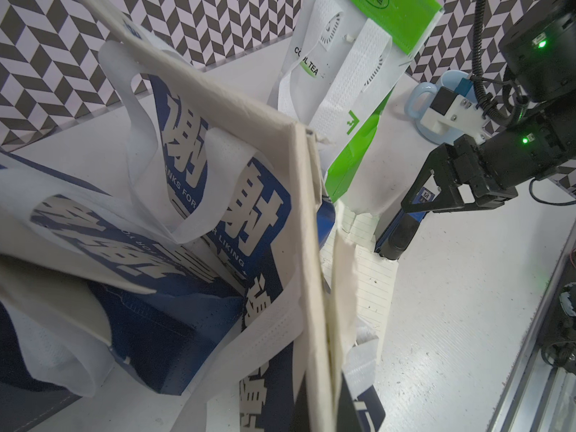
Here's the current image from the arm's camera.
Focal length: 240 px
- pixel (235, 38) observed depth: 54.0 cm.
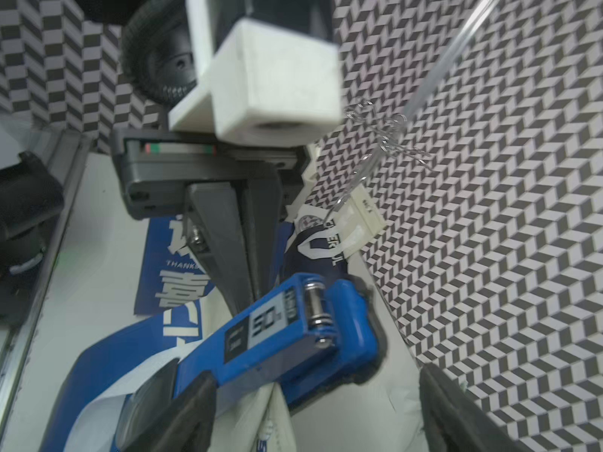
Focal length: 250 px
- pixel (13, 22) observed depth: 41.0 cm.
